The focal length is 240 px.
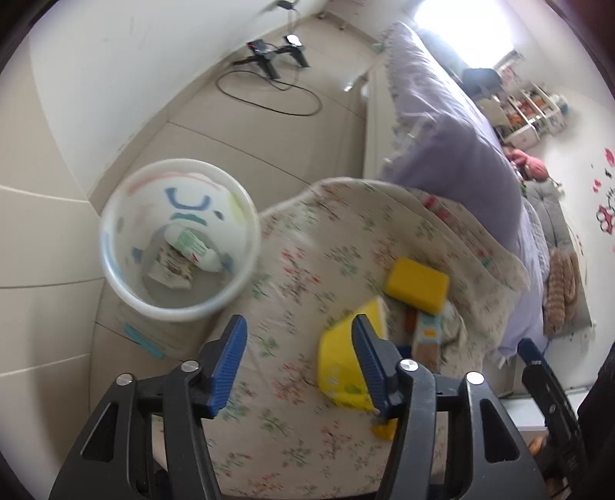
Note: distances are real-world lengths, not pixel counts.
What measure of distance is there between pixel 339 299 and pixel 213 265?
20.5 cm

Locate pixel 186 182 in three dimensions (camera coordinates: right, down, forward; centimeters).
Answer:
(-15.6, -10.5, 28.7)

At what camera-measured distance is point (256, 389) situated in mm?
220

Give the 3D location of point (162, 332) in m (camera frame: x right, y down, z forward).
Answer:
(-0.246, 0.131, 0.355)

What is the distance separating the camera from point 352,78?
1186 mm

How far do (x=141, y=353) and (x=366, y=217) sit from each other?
544mm

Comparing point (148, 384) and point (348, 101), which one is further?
point (348, 101)

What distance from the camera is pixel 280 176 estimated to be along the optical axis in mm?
719

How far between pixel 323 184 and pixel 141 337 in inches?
15.67

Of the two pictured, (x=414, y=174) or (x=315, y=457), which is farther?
(x=414, y=174)

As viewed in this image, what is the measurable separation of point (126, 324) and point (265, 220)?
0.311 metres

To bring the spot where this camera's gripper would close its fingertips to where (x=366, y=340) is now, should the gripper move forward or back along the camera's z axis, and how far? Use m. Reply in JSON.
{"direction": "back", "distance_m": 0.037}

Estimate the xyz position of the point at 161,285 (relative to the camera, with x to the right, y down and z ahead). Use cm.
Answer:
(-24.4, 4.7, 36.1)

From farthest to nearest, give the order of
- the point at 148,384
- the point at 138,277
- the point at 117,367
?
the point at 117,367, the point at 138,277, the point at 148,384

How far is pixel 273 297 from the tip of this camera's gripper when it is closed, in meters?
0.128

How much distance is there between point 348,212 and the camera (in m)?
0.334

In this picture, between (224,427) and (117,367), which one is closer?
(224,427)

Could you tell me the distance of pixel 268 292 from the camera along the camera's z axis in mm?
254

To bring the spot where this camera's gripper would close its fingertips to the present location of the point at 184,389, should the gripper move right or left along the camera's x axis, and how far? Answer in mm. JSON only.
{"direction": "left", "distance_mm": 37}

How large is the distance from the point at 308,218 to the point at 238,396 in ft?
0.751

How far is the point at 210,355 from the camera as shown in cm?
8.2

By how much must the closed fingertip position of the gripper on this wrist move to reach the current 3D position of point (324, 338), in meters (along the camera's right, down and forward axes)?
(0.028, 0.056, 0.127)

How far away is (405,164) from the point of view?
0.312 meters

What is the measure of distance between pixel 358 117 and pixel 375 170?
0.523 metres

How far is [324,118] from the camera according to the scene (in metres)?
0.906

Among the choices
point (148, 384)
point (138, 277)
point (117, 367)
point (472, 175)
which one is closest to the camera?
point (148, 384)

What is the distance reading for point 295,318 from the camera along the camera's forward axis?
261 millimetres
